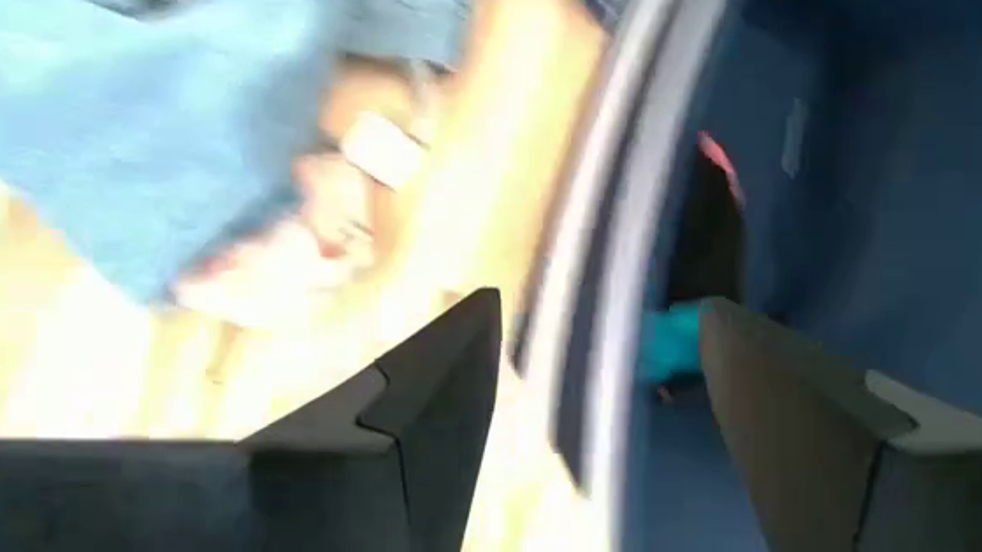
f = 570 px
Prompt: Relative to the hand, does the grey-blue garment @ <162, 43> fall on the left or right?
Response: left

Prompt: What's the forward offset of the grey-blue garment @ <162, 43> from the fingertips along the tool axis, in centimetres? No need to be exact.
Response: 20 cm

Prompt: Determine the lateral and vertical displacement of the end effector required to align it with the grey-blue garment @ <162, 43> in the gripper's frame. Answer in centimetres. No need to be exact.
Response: left: 20 cm / up: 5 cm

